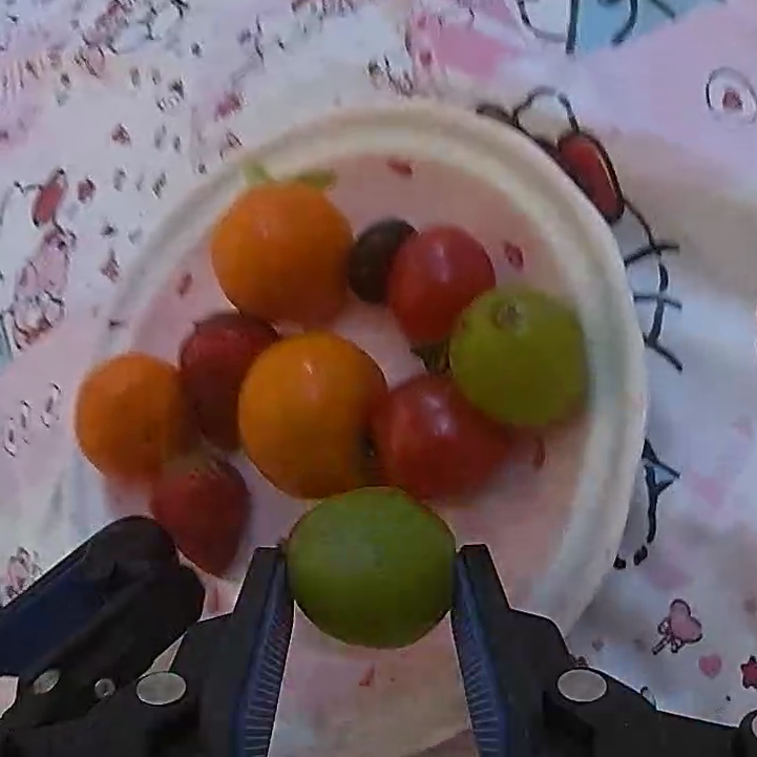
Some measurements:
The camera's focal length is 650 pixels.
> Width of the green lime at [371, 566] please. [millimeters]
About 30 mm.
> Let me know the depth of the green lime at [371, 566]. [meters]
About 0.112 m.
